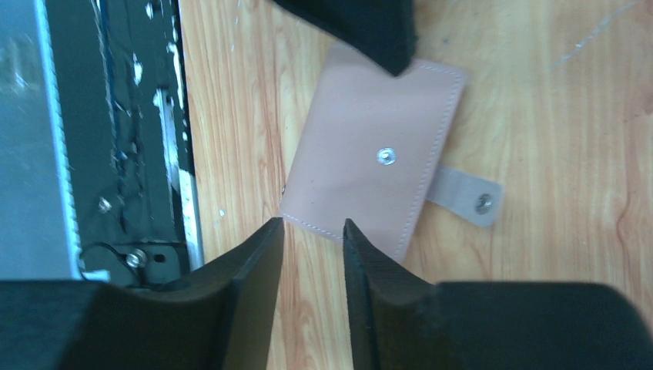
Which is the closer of the two, the surface at (188, 47) or the surface at (460, 246)?
The surface at (460, 246).
I need to know: is the surface at (247, 284) nearer the camera than the surface at (370, 185) is? Yes or no?
Yes.
Estimate the distance that separates the card holder seen at (370, 169) and the surface at (354, 165). (Unit: mm)
9 millimetres.
Give me the depth of the card holder seen at (370, 169). (Unit: mm)
179 millimetres.
Does the surface at (354, 165) sit beyond the 290 millimetres mark from the camera? Yes or no?
No.
What's the straight distance from the surface at (188, 47) over to the surface at (232, 156)? (Unit: mm)
82 millimetres.
Any idea how far the surface at (460, 246) is from the surface at (247, 284)? (Unit: mm)
143 millimetres.
